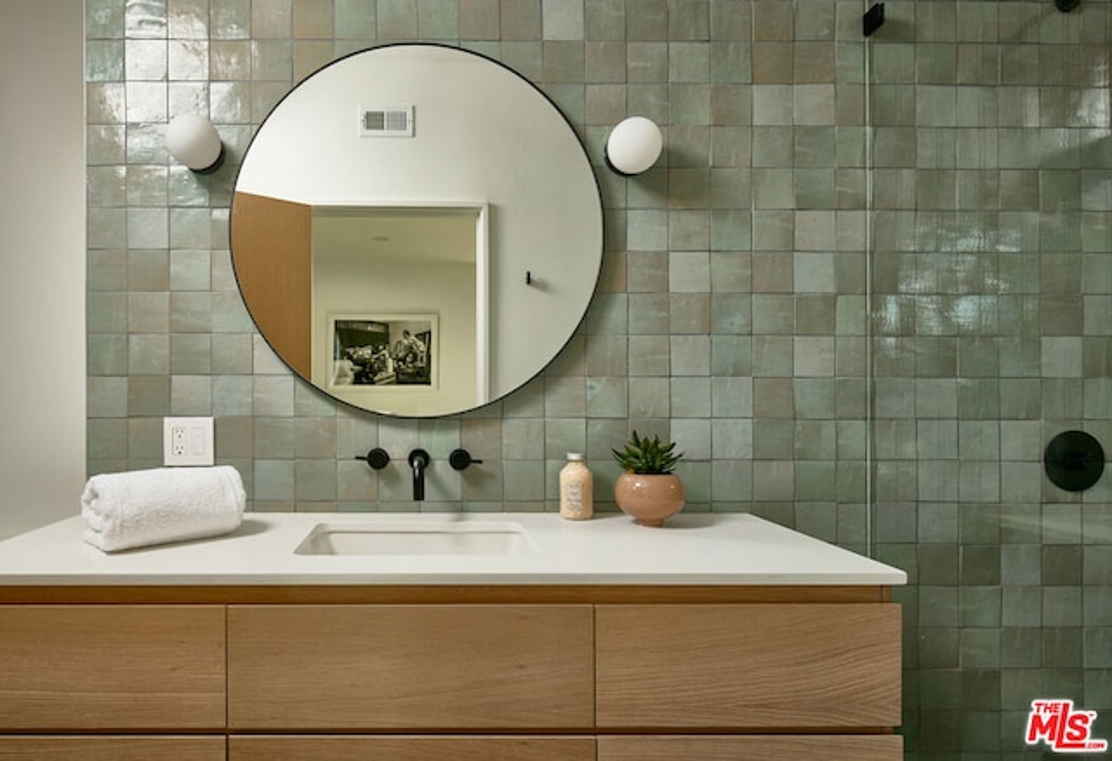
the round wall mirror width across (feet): 2.9
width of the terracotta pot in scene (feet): 0.5
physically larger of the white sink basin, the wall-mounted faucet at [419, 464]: white sink basin
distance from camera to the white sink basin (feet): 7.7
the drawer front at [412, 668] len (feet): 2.1
